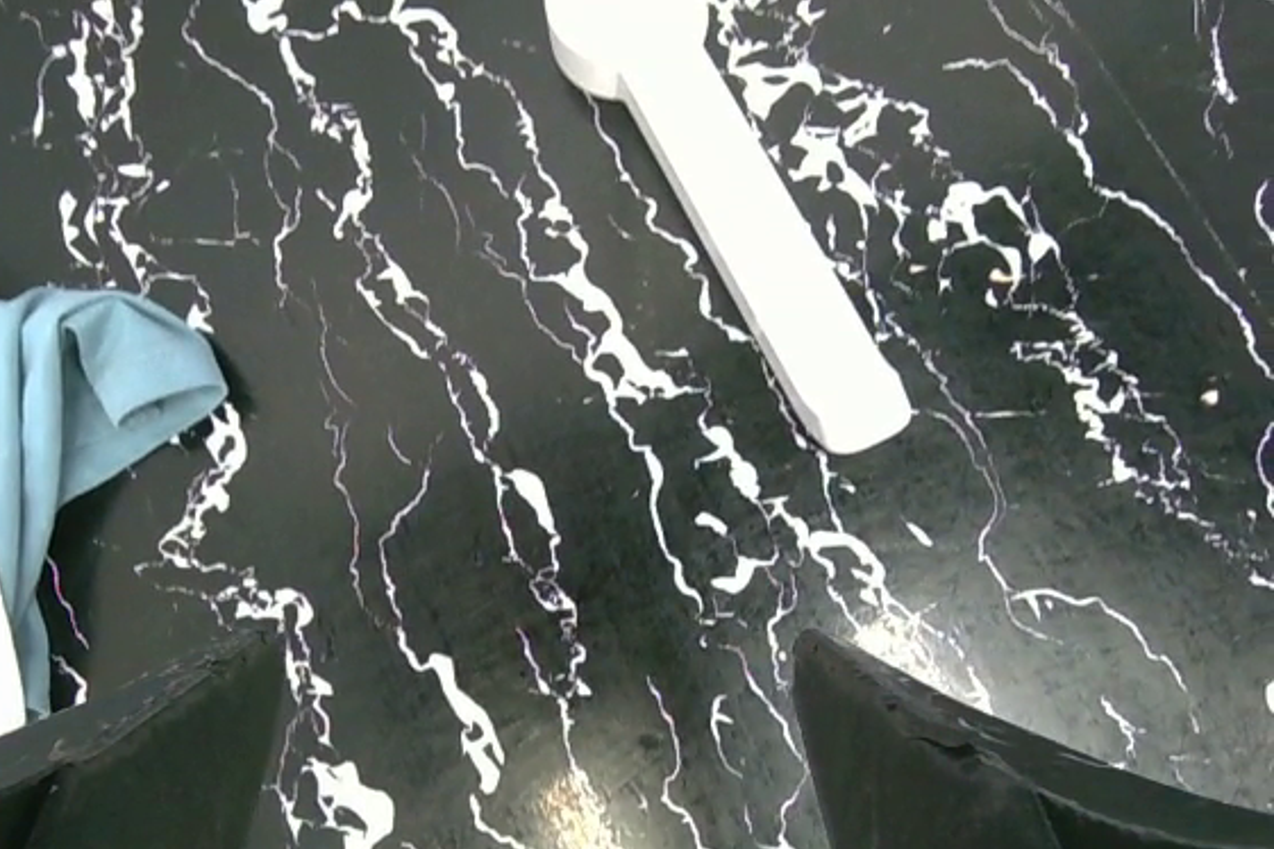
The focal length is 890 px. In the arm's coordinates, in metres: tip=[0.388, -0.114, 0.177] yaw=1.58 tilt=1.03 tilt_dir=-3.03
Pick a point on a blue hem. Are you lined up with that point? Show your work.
Blue hem: at (60, 418)
Where the gripper would land, going straight down: (626, 666)
Gap right in the image: about -0.213 m
Gap up in the image: about 0.091 m
Image right, in the arm's axes = (cos(yaw), sin(yaw)) = (cos(1.58), sin(1.58)) = (-0.009, 1.000)
Image up, in the arm's axes = (-sin(yaw), cos(yaw)) = (-1.000, -0.009)
Move = gap right * image right + gap up * image up = -0.213 * (-0.009, 1.000) + 0.091 * (-1.000, -0.009) = (-0.089, -0.214) m
Goal = tip + move = (0.388, -0.114) + (-0.089, -0.214) = (0.299, -0.328) m
Length of the move = sqrt((-0.089)^2 + (-0.214)^2) = 0.232 m
Lined up (within 0.02 m)? 0.232 >= 0.02, so no
